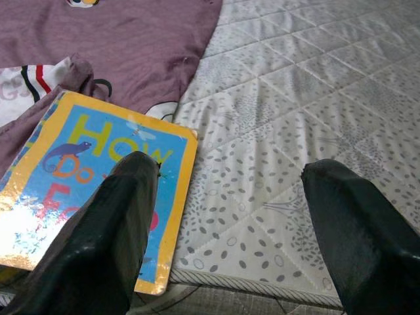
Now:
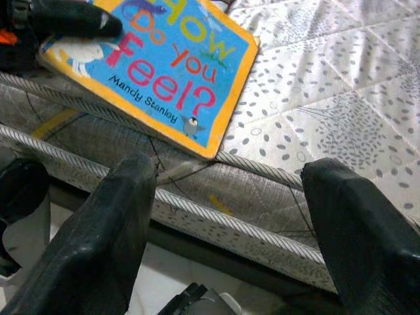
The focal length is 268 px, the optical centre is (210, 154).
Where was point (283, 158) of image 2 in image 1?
[263, 266]
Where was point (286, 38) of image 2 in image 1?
[237, 129]
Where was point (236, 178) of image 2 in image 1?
[222, 300]
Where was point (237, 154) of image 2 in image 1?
[217, 272]
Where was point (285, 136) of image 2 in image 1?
[259, 241]
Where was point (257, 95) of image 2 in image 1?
[225, 198]
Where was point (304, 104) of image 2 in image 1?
[269, 200]
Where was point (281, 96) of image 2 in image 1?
[246, 195]
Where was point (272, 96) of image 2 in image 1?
[239, 196]
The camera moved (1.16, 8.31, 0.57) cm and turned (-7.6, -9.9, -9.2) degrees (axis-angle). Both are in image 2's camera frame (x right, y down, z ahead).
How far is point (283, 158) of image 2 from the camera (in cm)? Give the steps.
Match in image 1: (263, 266)
Lens distortion: small
Corrected for the turn = (263, 266) rotated by (7.6, 9.9, 9.2) degrees = (293, 241)
Parallax in y = 241 − 158 = 83 px
Pixels from centre = 241 − 154 = 87 px
Depth = (focal length × move down − pixels from centre × move ahead) ÷ parallax = (268 × 8.31 − 87 × 0.57) ÷ 83 = (2227.08 − 49.59) ÷ 83 = 2177.49 ÷ 83 = 26.2 cm
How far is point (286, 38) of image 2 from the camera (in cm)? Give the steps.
Match in image 1: (237, 129)
Lens distortion: small
Corrected for the turn = (237, 129) rotated by (7.6, 9.9, 9.2) degrees = (293, 100)
Parallax in y = 100 − 38 = 62 px
Pixels from centre = 100 − 154 = -54 px
Depth = (focal length × move down − pixels from centre × move ahead) ÷ parallax = (268 × 8.31 − (-54) × 0.57) ÷ 62 = (2227.08 − (-30.78)) ÷ 62 = 2257.86 ÷ 62 = 36.4 cm
